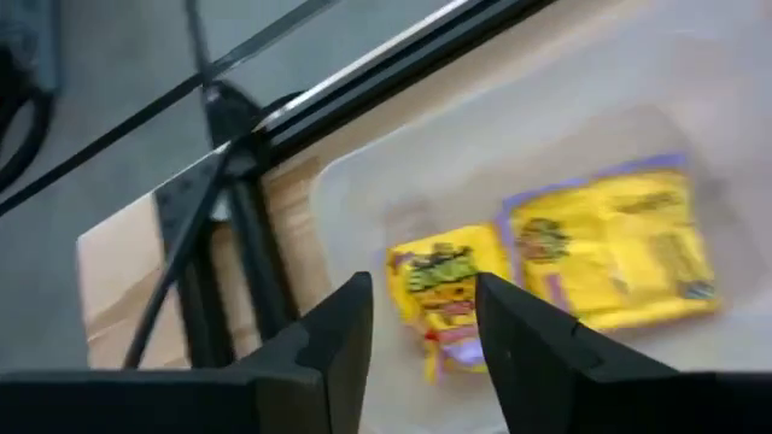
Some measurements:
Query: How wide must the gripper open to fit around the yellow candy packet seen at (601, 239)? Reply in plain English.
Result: Side to side, the width of the yellow candy packet seen at (601, 239) is about 3.3 in.
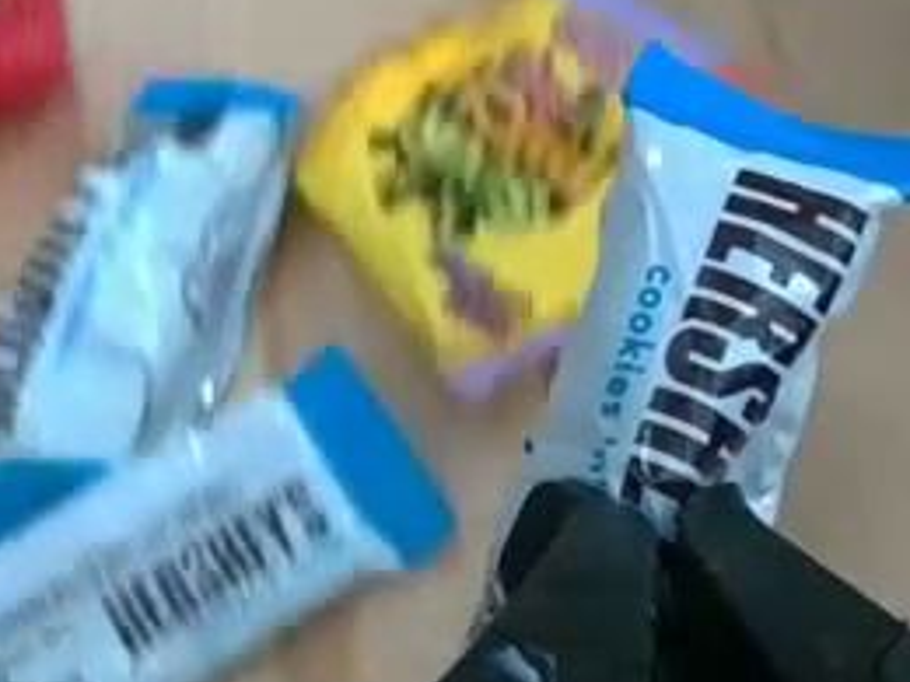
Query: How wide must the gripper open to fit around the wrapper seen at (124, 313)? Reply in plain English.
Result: Side to side, the width of the wrapper seen at (124, 313) is about 1.3 in.
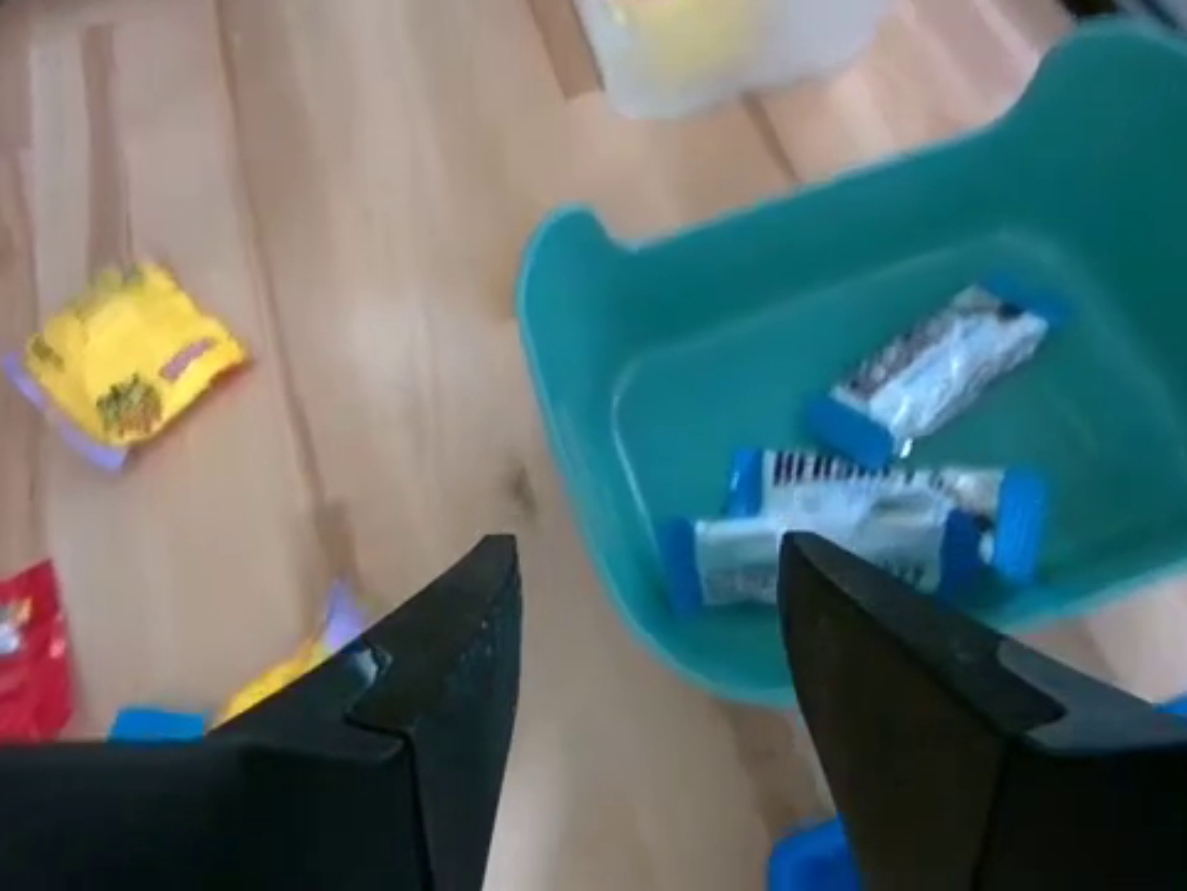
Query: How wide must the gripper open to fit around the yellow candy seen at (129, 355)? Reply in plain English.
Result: Side to side, the width of the yellow candy seen at (129, 355) is about 2.5 in.
